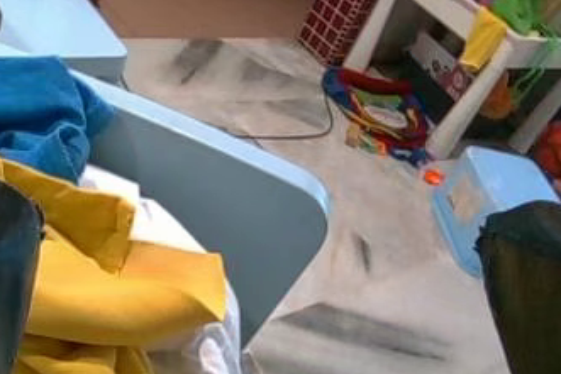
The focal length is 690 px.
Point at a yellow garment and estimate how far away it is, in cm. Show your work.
Position in the image: (488, 27)
Edge pixels: (469, 67), (495, 16)
Span in the image = sqrt((495 - 469)^2 + (67 - 16)^2) = 57 px
Real span ≈ 13.6 cm
Distance from the camera = focal length * real span / span in the image = 690 * 13.6 / 57 = 164.6 cm
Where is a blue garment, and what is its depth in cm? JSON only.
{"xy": [26, 110], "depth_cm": 40.5}
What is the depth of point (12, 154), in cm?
35.9
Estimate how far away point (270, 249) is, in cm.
47.5
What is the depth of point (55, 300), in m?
0.254
